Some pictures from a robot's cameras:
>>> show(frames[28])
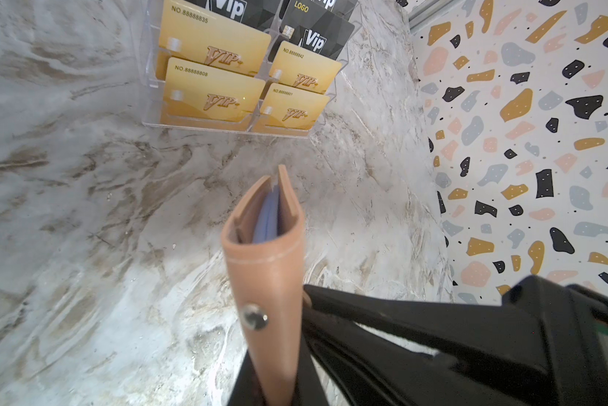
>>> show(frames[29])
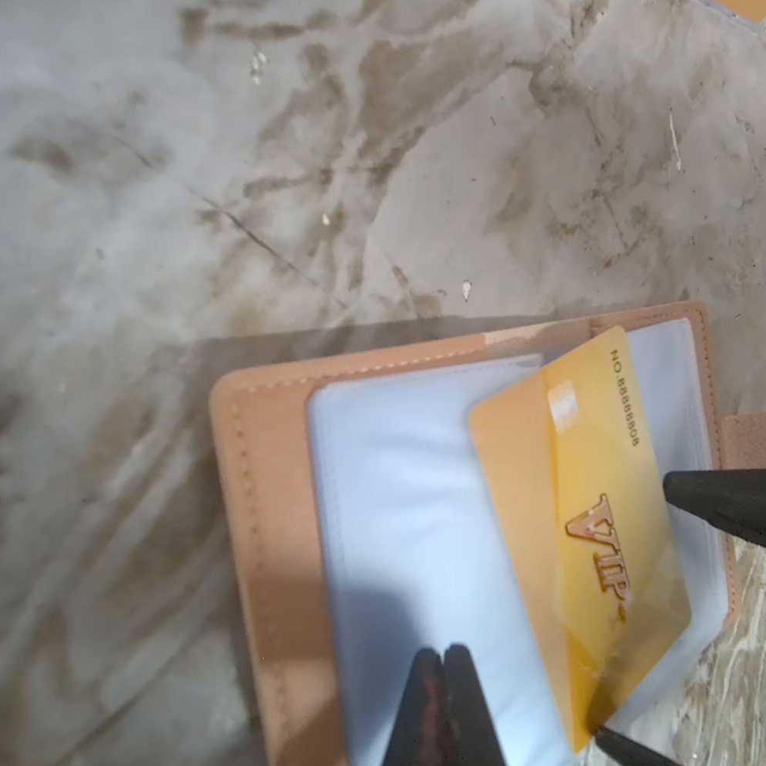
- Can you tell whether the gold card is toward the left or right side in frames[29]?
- Right.
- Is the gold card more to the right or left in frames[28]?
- Left.
